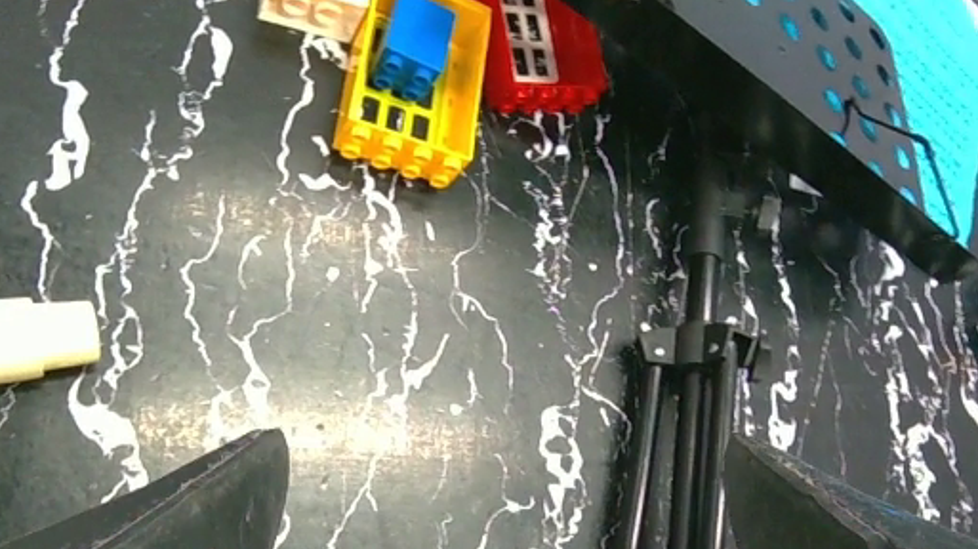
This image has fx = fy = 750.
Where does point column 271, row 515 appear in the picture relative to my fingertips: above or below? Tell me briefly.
In the picture, point column 271, row 515 is below the fingertips.
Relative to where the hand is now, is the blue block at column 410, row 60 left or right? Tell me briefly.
From what I can see, left.
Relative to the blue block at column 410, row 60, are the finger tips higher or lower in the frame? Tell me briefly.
In the frame, the finger tips appear lower than the blue block at column 410, row 60.
